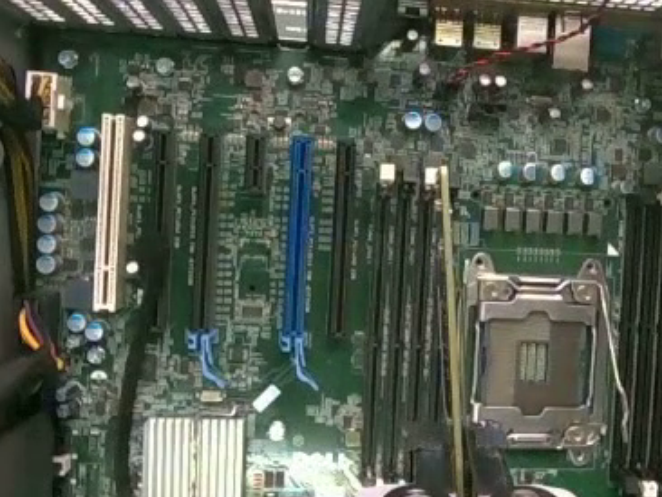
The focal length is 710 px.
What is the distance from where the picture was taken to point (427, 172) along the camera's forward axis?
12.59 inches

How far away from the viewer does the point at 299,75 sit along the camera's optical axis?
33.3 cm

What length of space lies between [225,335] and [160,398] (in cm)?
4.1

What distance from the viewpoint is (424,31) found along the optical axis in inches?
13.12

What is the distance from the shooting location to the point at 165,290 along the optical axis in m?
0.335

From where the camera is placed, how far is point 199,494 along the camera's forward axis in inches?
13.25

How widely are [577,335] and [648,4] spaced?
6.22 inches

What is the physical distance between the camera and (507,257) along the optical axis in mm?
340

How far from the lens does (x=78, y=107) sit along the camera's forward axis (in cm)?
33.3

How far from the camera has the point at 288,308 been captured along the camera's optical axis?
1.078 ft

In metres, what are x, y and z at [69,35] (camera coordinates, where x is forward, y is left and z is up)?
(0.332, 0.117, 0.096)

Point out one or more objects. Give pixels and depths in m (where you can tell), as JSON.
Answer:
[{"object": "ram", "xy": [453, 358]}, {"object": "processor socket", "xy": [538, 349], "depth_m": 0.341}]

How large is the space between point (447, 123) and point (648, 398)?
0.171 metres

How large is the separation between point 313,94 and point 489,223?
0.103m

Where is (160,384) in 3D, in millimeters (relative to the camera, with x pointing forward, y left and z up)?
(341, 78, -62)
